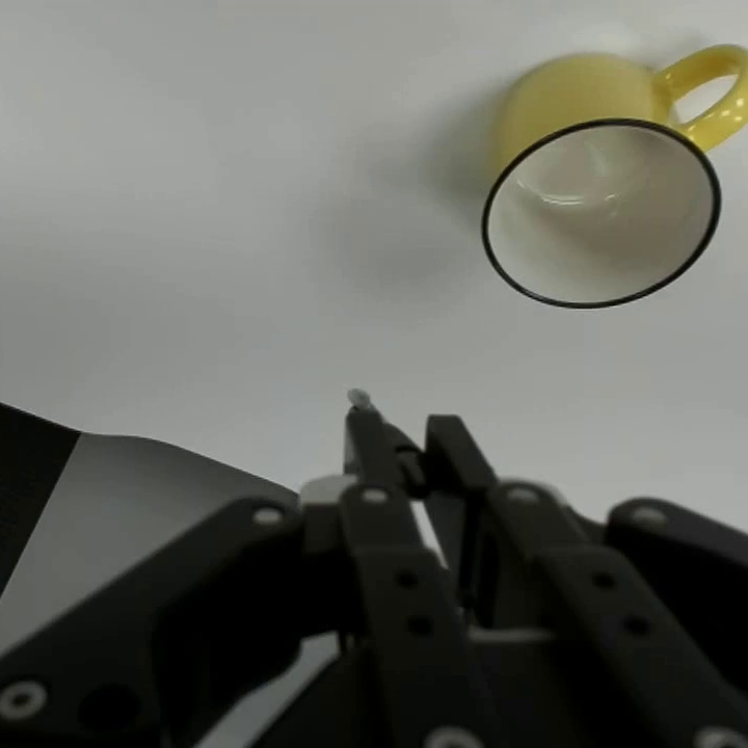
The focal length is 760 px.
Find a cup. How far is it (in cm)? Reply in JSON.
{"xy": [603, 204], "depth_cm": 40.4}
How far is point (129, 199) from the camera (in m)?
0.478
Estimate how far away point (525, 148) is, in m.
0.321
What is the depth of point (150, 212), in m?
0.481
